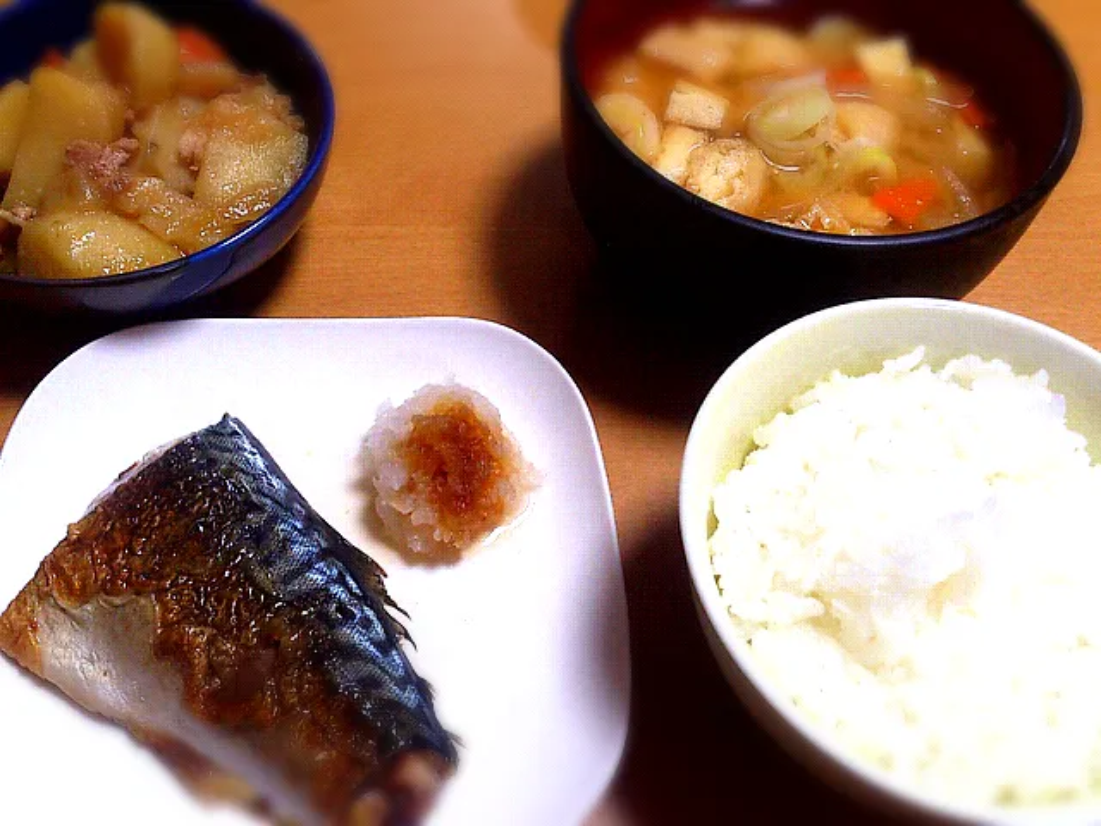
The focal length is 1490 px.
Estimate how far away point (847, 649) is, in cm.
30.8
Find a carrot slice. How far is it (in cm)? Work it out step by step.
Pixel: (909, 198)
Edges: (876, 205), (940, 188)
Size in the image = √((940 - 876)² + (205 - 188)²) = 66 px
Actual size ≈ 1.6 cm
Distance = focal length · actual size / size in the image = 1490 · 1.6 / 66 = 36.1 cm
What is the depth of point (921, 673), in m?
0.302
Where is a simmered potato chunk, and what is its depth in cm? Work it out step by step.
Pixel: (88, 246)
Edges: (19, 246), (178, 250)
Size in the image = √((178 - 19)² + (250 - 246)²) = 159 px
Actual size ≈ 3.9 cm
Distance = focal length · actual size / size in the image = 1490 · 3.9 / 159 = 36.5 cm
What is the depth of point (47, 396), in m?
0.370
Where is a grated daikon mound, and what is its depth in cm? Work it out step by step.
Pixel: (446, 470)
Edges: (418, 391), (470, 546)
Size in the image = √((470 - 418)² + (546 - 391)²) = 163 px
Actual size ≈ 4.0 cm
Distance = focal length · actual size / size in the image = 1490 · 4.0 / 163 = 36.6 cm
